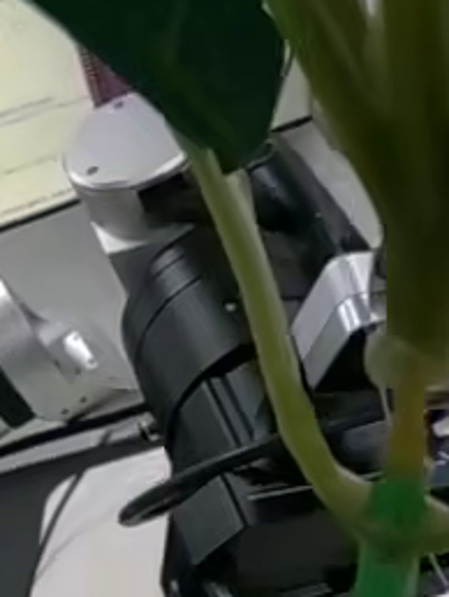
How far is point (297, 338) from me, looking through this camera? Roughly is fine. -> 27 cm.
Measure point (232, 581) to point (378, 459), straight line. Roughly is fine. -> 6 cm.
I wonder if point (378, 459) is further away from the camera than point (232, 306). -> No.
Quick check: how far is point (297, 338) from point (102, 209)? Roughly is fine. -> 14 cm.
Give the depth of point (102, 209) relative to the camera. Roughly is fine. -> 38 cm.
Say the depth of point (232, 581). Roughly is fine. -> 27 cm.
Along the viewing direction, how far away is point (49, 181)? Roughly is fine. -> 184 cm.
